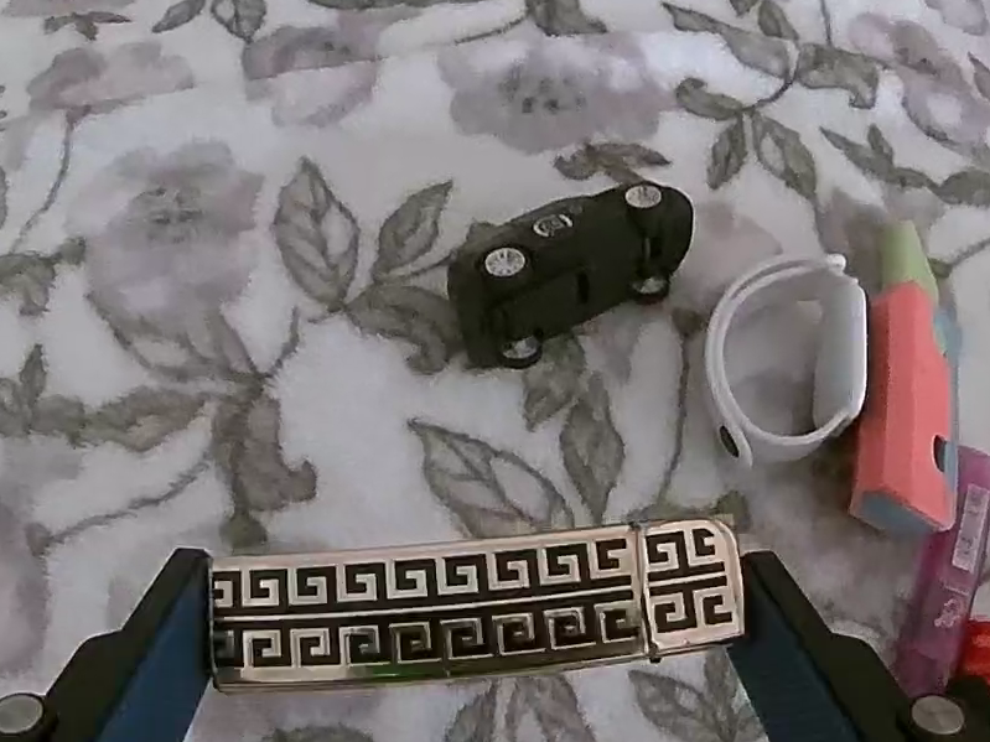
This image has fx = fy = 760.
The distance between the lens and the white watch is 0.20 m.
Measured across, the black toy car comes to 0.03 m.
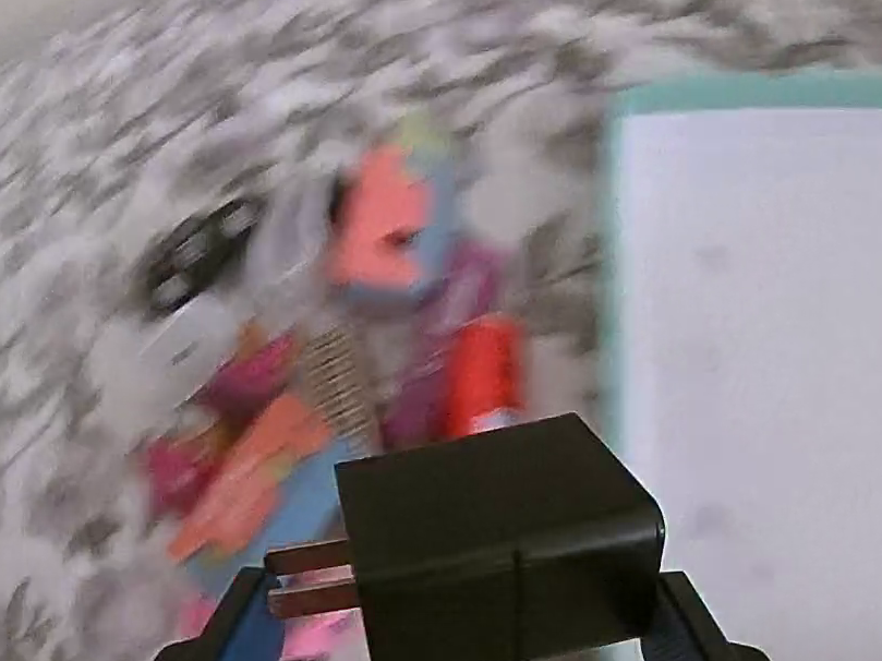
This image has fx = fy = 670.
The distance between the lens and the black plug adapter is 0.10 m.
Measured across, the black plug adapter comes to 0.05 m.
